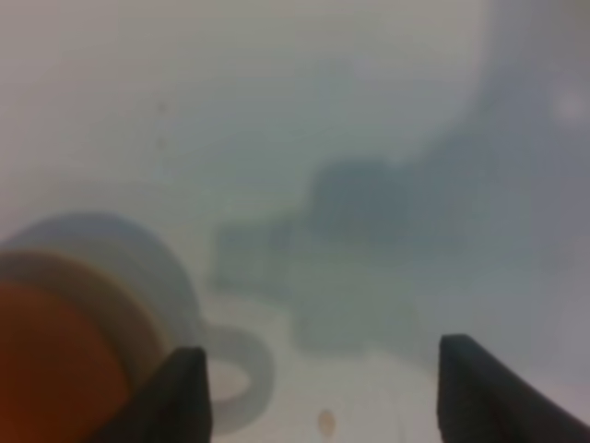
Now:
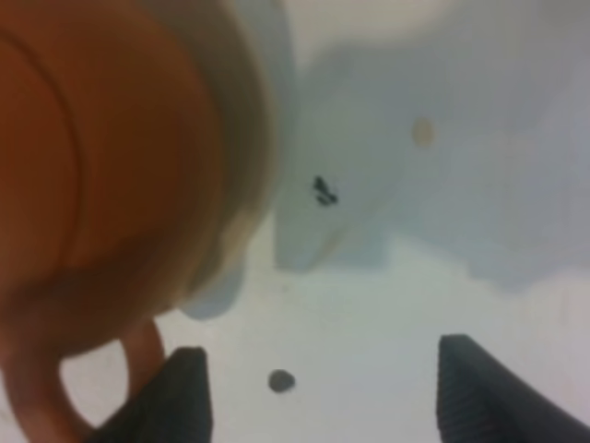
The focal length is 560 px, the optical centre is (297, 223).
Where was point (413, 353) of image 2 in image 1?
out of view
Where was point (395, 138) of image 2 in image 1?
[301, 431]
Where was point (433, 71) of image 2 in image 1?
[326, 373]
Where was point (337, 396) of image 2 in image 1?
out of view
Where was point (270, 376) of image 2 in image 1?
out of view
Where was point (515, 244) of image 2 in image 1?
out of view
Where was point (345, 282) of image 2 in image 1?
out of view
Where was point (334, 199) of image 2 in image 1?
out of view
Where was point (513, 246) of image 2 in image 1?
out of view
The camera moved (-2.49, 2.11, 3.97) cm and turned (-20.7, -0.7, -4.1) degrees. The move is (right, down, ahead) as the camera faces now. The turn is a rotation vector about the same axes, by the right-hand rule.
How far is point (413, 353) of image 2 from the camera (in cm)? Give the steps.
In image 1: out of view, so can't triangulate
Depth ≈ 16.6 cm
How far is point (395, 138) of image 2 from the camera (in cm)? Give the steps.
In image 1: (301, 431)
Lens distortion: small
With the camera's turn undone = (301, 431) rotated by (20.7, 0.7, 4.1) degrees = (301, 220)
Parallax in x = 301 − 395 = -94 px
Pixels from centre = 301 − 297 = 4 px
Depth = (focal length × move right − pixels from centre × move ahead) / parallax = (560 × (-2.49) − 4 × 3.97) / (-94) = (-1394.4 − 15.88) / (-94) = -1410.28 / (-94) = 15.0 cm
